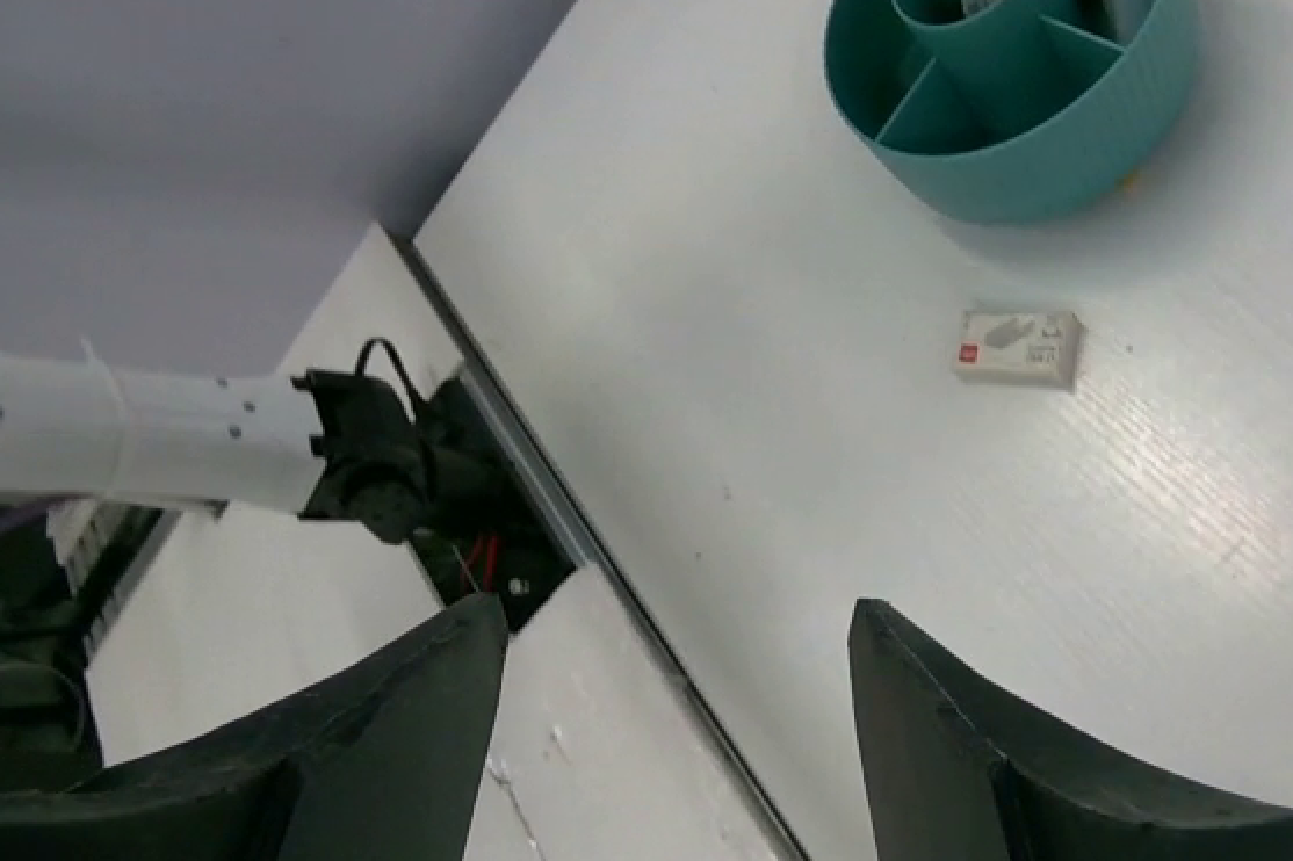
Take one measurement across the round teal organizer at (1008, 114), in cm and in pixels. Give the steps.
True span ~ 15.6 cm
Edges: (829, 87), (1189, 87)
Span in the image = 1189 - 829 = 360 px
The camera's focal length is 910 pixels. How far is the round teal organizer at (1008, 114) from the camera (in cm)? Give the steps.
Distance = focal length * true span / span in the image = 910 * 15.6 / 360 = 39.4 cm
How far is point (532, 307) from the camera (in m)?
0.651
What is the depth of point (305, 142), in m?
0.699
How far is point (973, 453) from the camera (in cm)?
44.7
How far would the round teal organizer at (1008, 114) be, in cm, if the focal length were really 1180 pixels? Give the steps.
Distance = focal length * true span / span in the image = 1180 * 15.6 / 360 = 51.1 cm
